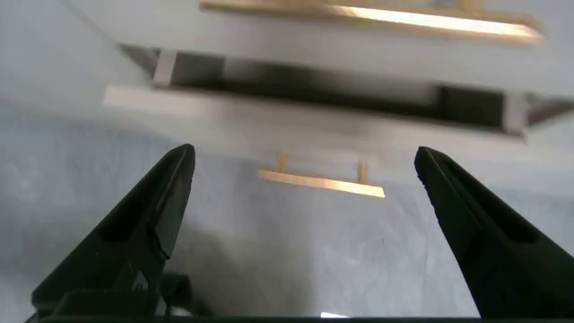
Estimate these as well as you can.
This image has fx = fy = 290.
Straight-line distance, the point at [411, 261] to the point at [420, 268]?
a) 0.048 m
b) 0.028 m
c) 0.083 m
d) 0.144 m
b

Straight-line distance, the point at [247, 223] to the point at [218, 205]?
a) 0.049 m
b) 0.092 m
b

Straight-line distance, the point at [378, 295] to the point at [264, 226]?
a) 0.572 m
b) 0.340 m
b

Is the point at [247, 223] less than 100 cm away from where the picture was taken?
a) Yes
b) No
a

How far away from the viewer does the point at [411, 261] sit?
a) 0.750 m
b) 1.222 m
a

